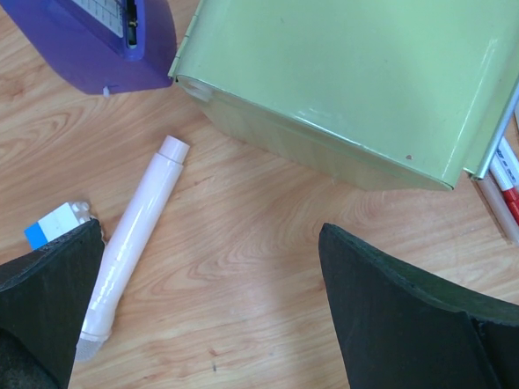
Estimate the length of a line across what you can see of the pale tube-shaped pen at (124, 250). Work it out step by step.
Actual size: about 23.4 cm
Endpoints: (77, 360), (174, 138)
Apparent size = sqrt((174 - 77)^2 + (360 - 138)^2) = 242 px
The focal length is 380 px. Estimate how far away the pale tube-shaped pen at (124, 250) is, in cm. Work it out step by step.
Distance = focal length * actual size / apparent size = 380 * 23.4 / 242 = 36.7 cm
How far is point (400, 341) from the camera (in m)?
0.09
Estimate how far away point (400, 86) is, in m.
0.18
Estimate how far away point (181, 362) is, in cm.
38.1
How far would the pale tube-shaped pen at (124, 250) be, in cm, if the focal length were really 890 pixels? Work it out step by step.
Distance = focal length * actual size / apparent size = 890 * 23.4 / 242 = 86.1 cm
